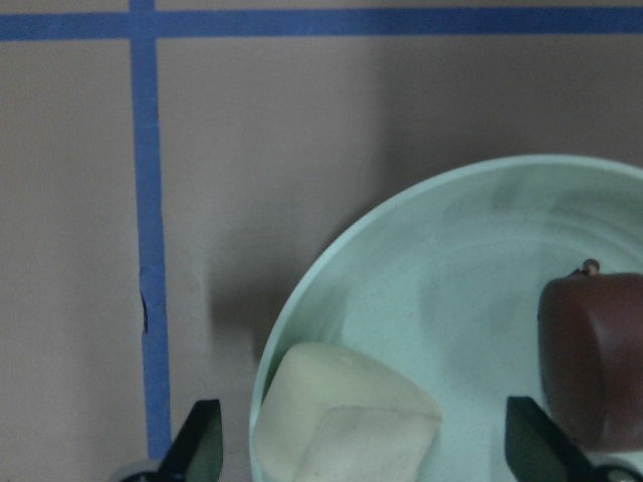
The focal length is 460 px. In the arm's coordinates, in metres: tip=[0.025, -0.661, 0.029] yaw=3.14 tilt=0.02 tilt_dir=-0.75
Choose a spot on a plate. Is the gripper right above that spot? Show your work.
Plate: pixel (429, 285)
Going straight down, the gripper lands at: (360, 409)
Offset right in the image: about 0.028 m
Offset up in the image: about 0.038 m
Image right, in the arm's axes = (cos(yaw), sin(yaw)) = (cos(3.14), sin(3.14)) = (-1.000, 0.002)
Image up, in the arm's axes = (-sin(yaw), cos(yaw)) = (-0.002, -1.000)
Move = offset right * image right + offset up * image up = 0.028 * (-1.000, 0.002) + 0.038 * (-0.002, -1.000) = (-0.028, -0.038) m
New position = tip + move = (0.025, -0.661) + (-0.028, -0.038) = (-0.003, -0.699) m
Distance to move = sqrt((-0.028)^2 + (-0.038)^2) = 0.047 m
Lined up (within 0.02 m)? 0.047 >= 0.02, so no
